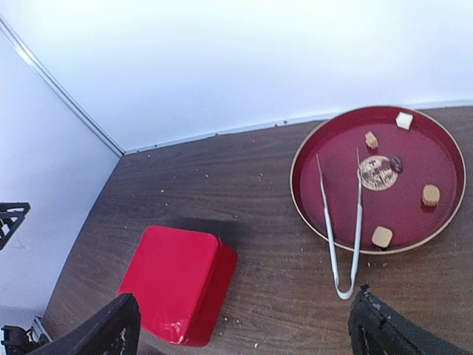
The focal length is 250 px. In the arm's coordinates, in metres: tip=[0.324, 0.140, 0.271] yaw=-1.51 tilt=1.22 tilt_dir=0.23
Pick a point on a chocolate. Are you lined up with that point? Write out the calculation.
Chocolate: pixel (397, 164)
Spot straight below the gripper: (331, 343)
Gap right in the picture ≈ 0.170 m
Gap up in the picture ≈ 0.237 m
Picture right, in the arm's axes = (cos(yaw), sin(yaw)) = (cos(-1.51), sin(-1.51)) = (0.061, -0.998)
Picture up, in the arm's axes = (-sin(yaw), cos(yaw)) = (0.998, 0.061)
Move = gap right · picture right + gap up · picture up = 0.170 · (0.061, -0.998) + 0.237 · (0.998, 0.061) = (0.247, -0.155) m
Target = tip + move = (0.324, 0.140) + (0.247, -0.155) = (0.571, -0.015) m
Length of the move = √(0.247² + (-0.155)²) = 0.292 m
Lined up (within 0.02 m)? 0.292 ≥ 0.02, so no
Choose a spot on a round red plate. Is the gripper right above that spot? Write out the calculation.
Round red plate: pixel (310, 148)
Spot straight below the gripper: (331, 343)
Gap right in the picture ≈ 0.034 m (measured parallel to the ground, though from here the point appears left of the landing spot)
Gap up in the picture ≈ 0.338 m
Picture right, in the arm's axes = (cos(yaw), sin(yaw)) = (cos(-1.51), sin(-1.51)) = (0.061, -0.998)
Picture up, in the arm's axes = (-sin(yaw), cos(yaw)) = (0.998, 0.061)
Move = gap right · picture right + gap up · picture up = 0.034 · (0.061, -0.998) + 0.338 · (0.998, 0.061) = (0.339, -0.013) m
Target = tip + move = (0.324, 0.140) + (0.339, -0.013) = (0.663, 0.127) m
Length of the move = √(0.339² + (-0.013)²) = 0.339 m
Lined up (within 0.02 m)? 0.339 ≥ 0.02, so no
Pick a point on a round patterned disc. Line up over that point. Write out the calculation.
Round patterned disc: pixel (378, 172)
Spot straight below the gripper: (331, 343)
Gap right in the picture ≈ 0.135 m
Gap up in the picture ≈ 0.240 m
Picture right, in the arm's axes = (cos(yaw), sin(yaw)) = (cos(-1.51), sin(-1.51)) = (0.061, -0.998)
Picture up, in the arm's axes = (-sin(yaw), cos(yaw)) = (0.998, 0.061)
Move = gap right · picture right + gap up · picture up = 0.135 · (0.061, -0.998) + 0.240 · (0.998, 0.061) = (0.248, -0.120) m
Target = tip + move = (0.324, 0.140) + (0.248, -0.120) = (0.572, 0.020) m
Length of the move = √(0.248² + (-0.120)²) = 0.276 m
Lined up before the move (within 0.02 m)? 0.276 ≥ 0.02, so no
